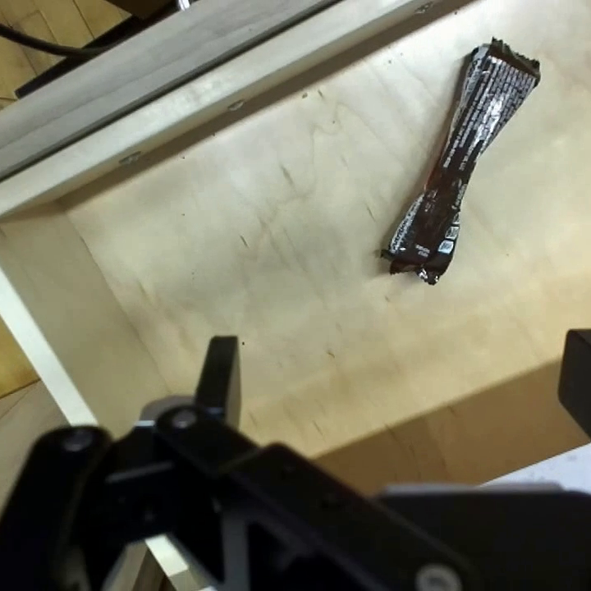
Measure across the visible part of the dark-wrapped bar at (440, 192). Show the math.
Actual size ≈ 12.5 cm
Opposite edges: (401, 272), (511, 50)
Size in the image = √((511 - 401)² + (272 - 50)²) = 248 px
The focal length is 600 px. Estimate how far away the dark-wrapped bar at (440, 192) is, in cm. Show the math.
Distance = focal length × actual size / size in the image = 600 × 12.5 / 248 = 30.2 cm
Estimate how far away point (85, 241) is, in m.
0.357
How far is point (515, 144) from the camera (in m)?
0.329
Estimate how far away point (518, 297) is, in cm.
35.4
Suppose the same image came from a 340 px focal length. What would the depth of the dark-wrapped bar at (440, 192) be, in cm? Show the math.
Distance = focal length × actual size / size in the image = 340 × 12.5 / 248 = 17.1 cm
